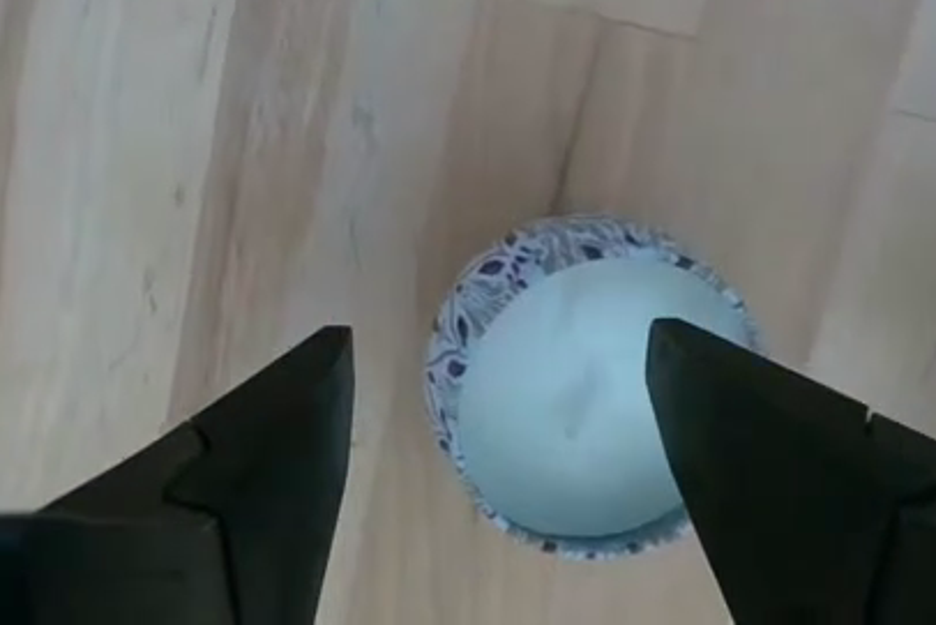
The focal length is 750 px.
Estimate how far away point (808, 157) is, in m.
0.163
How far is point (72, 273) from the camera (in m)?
0.155
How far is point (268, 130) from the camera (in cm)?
15.3
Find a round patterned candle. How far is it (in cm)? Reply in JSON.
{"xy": [536, 379], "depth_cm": 13.1}
